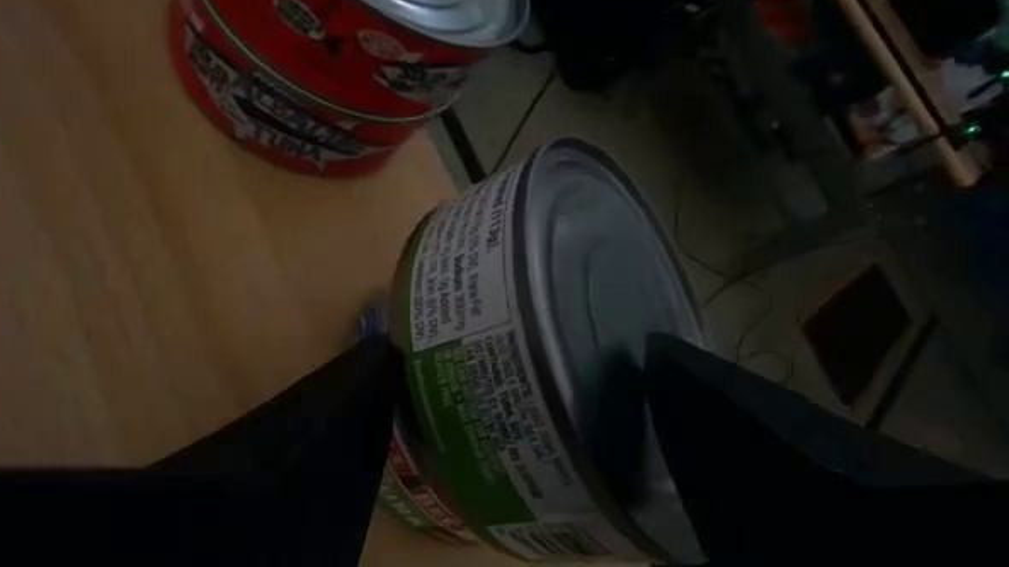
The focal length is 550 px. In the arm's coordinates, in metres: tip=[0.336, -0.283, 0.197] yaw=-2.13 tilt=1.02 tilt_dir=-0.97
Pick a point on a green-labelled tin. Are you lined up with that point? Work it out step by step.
Green-labelled tin: pixel (558, 355)
Spot straight below the gripper: (522, 357)
Error right in the picture ≈ -0.009 m, after correcting for the viewing angle (in raw pixels, the point is right of the landing spot)
Error up in the picture ≈ -0.008 m
Picture right, in the arm's axes = (cos(yaw), sin(yaw)) = (cos(-2.13), sin(-2.13)) = (-0.531, -0.848)
Picture up, in the arm's axes = (-sin(yaw), cos(yaw)) = (0.848, -0.531)
Move = error right × picture right + error up × picture up = -0.009 × (-0.531, -0.848) + (-0.008) × (0.848, -0.531) = (-0.002, 0.012) m
Target = tip + move = (0.336, -0.283) + (-0.002, 0.012) = (0.334, -0.271) m
Distance to move = √((-0.002)² + 0.012²) = 0.012 m
Lined up (within 0.02 m)? 0.012 < 0.02, so yes
